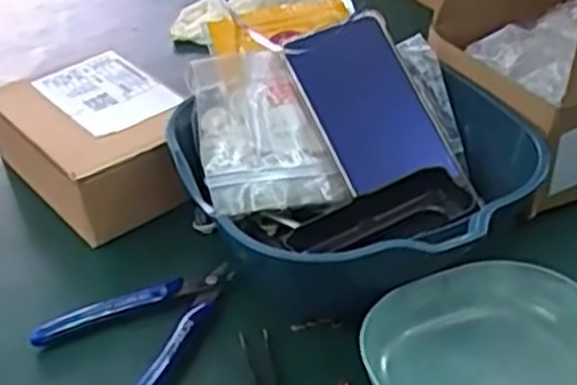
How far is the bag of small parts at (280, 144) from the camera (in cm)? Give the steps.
Edge pixels: (257, 51), (282, 210)
Actual span ≈ 10.4 cm
Span in the image = √((282 − 257)² + (210 − 51)²) = 161 px
Focal length ≈ 810 px
Distance = focal length × actual span / span in the image = 810 × 10.4 / 161 = 52.3 cm
